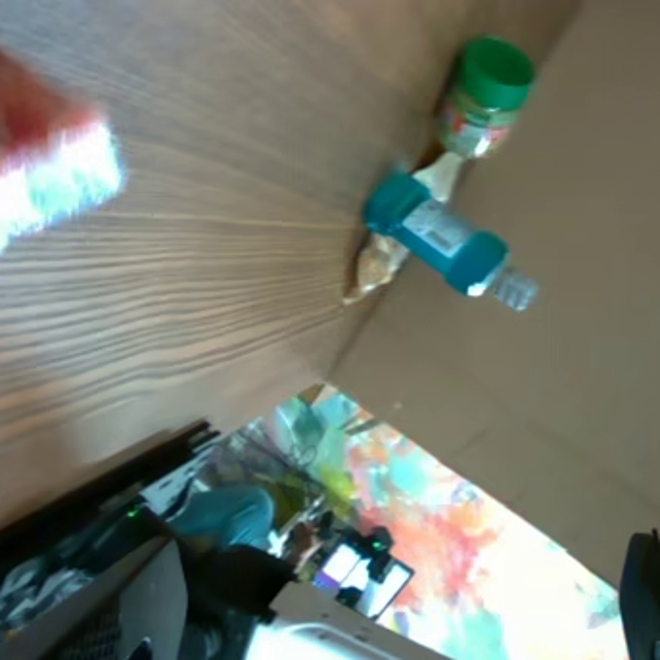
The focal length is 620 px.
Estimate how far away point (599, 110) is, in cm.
79.3
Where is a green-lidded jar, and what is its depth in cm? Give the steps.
Position in the image: (495, 73)
Opposite edges: (465, 157), (506, 43)
Span in pixels = sqrt((506 - 465)^2 + (157 - 43)^2) = 121 px
Real span: about 10.1 cm
Distance = focal length * real span / span in pixels = 620 * 10.1 / 121 = 51.8 cm
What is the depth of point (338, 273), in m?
0.617
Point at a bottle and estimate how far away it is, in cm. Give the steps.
Position in the image: (463, 250)
Opposite edges: (437, 269), (468, 225)
Span in pixels = sqrt((468 - 437)^2 + (269 - 225)^2) = 54 px
Real span: about 5.0 cm
Distance = focal length * real span / span in pixels = 620 * 5.0 / 54 = 57.4 cm
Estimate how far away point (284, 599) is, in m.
0.422
